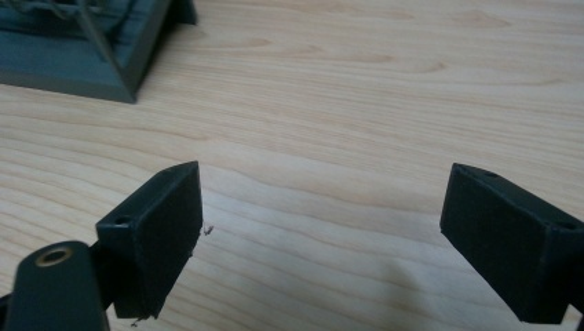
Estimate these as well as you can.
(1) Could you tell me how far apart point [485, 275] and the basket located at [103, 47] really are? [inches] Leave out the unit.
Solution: 7.3
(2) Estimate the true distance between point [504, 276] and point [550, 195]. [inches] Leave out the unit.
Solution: 3.7
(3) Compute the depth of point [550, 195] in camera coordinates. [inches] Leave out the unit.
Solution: 5.3
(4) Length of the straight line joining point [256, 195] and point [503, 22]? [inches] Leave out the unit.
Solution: 9.0
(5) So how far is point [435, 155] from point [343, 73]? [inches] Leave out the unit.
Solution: 3.1
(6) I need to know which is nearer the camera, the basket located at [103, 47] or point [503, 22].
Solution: basket located at [103, 47]
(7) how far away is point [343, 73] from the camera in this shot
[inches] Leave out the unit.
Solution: 7.5
